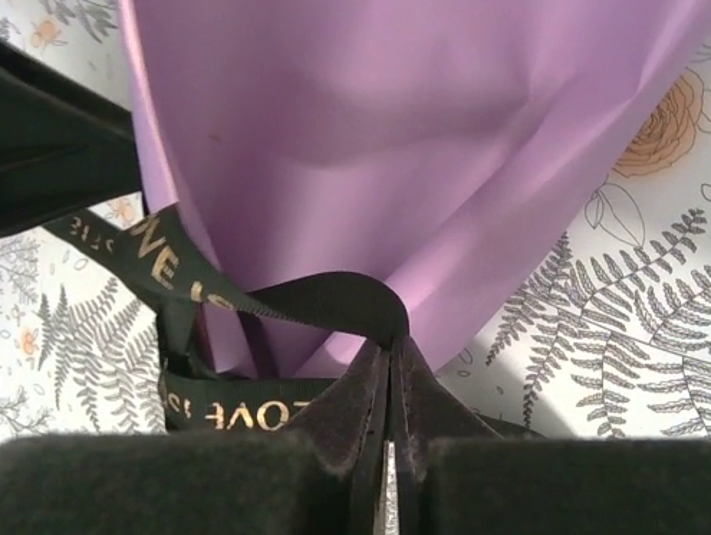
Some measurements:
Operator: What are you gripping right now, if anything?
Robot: A black ribbon with gold lettering.
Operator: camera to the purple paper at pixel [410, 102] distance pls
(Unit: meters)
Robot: 0.207 metres.
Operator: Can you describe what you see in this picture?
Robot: A black ribbon with gold lettering is looped around a bundle of purple wrapping on a white surface printed with ferns and orange flowers, with dark gripper fingers in the foreground.
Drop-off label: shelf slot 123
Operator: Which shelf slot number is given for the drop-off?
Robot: The drop-off is shelf slot 123.
